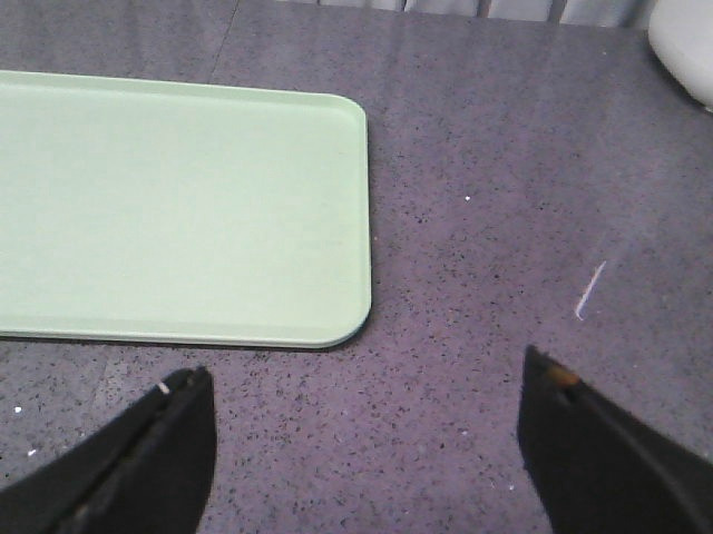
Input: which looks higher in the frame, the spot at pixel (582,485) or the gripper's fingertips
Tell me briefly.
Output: In the frame, the gripper's fingertips appear higher than the spot at pixel (582,485).
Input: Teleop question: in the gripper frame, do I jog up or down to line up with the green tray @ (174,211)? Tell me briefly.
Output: Shift down.
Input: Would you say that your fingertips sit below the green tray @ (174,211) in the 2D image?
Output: Yes.
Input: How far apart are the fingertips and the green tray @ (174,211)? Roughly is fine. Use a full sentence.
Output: The distance from the fingertips to the green tray is 304 millimeters.
